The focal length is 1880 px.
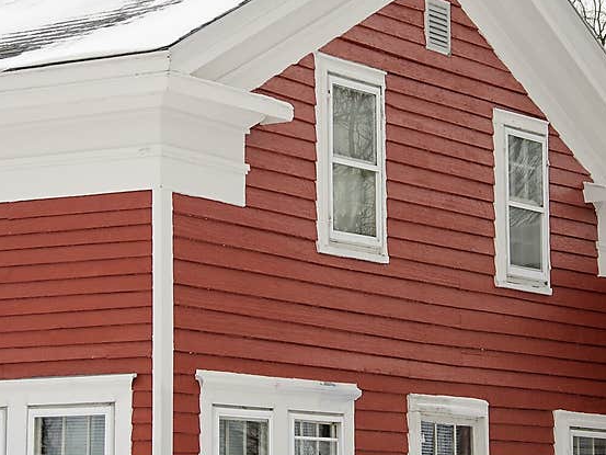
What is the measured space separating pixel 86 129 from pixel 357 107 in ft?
10.1

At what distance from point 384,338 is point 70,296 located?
3.21m

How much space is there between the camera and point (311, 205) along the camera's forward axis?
15.5m

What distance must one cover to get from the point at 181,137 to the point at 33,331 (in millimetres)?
1843

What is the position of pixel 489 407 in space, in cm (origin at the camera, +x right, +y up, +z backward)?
(170, -164, -1730)

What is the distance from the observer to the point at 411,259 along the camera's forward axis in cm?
1656

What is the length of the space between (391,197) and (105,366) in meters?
3.66

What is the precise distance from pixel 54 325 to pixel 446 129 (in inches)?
190

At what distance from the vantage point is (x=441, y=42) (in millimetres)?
17534

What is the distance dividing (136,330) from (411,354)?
11.3 feet

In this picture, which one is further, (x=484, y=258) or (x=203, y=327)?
(x=484, y=258)

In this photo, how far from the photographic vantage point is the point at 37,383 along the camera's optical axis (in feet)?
46.2

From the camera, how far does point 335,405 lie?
15418mm

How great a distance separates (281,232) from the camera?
15113mm

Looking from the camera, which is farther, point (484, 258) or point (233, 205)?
point (484, 258)

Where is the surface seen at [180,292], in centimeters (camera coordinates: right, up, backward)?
(-90, -48, -1385)

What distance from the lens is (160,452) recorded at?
13569 millimetres

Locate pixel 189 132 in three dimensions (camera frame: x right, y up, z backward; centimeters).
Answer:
(-86, 72, -1417)

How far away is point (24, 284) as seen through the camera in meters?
14.3

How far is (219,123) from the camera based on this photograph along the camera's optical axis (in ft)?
47.2

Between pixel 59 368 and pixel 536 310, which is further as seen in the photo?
pixel 536 310
